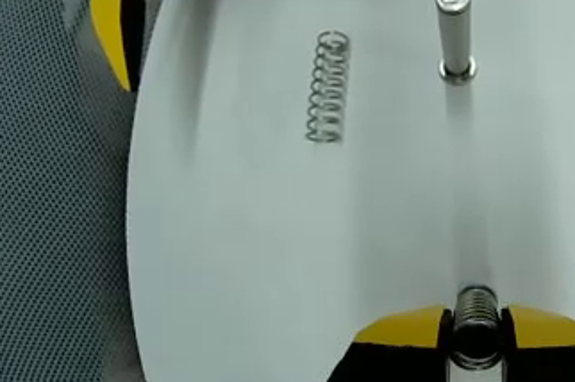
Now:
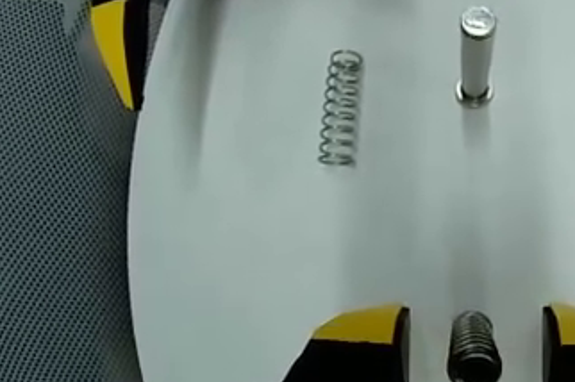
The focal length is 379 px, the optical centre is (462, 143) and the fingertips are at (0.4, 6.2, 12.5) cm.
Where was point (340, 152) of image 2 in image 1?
[327, 129]
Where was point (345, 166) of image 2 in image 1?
[332, 143]
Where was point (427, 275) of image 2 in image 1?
[418, 254]
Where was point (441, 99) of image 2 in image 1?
[426, 76]
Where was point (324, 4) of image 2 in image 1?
out of view
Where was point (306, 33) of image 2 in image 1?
[297, 15]
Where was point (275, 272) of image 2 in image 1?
[269, 250]
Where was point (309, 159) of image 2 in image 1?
[298, 137]
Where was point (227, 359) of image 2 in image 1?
[225, 341]
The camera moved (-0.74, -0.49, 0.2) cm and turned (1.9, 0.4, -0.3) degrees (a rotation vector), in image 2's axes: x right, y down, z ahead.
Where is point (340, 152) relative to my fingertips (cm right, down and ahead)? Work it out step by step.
Match in image 1: (327, 129)
Lens distortion: too large to triangulate
Estimated depth ~ 16.3 cm
Right of the camera ~ -5.5 cm
Down from the camera ~ 0.4 cm
From the fingertips = (right, down, depth) - fingertips = (-5.5, 0.4, 16.3) - (0.4, 6.2, 12.5) = (-5.9, -5.8, 3.8) cm
Is that point where the fingertips would close? no
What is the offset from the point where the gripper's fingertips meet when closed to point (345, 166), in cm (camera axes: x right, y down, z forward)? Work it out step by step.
Match in image 1: (332, 143)
Lens distortion: too large to triangulate
Estimated depth ~ 16.1 cm
Right of the camera ~ -5.2 cm
Down from the camera ~ 1.0 cm
From the fingertips = (right, down, depth) - fingertips = (-5.2, 1.0, 16.1) - (0.4, 6.2, 12.5) = (-5.6, -5.2, 3.6) cm
Is that point where the fingertips would close? no
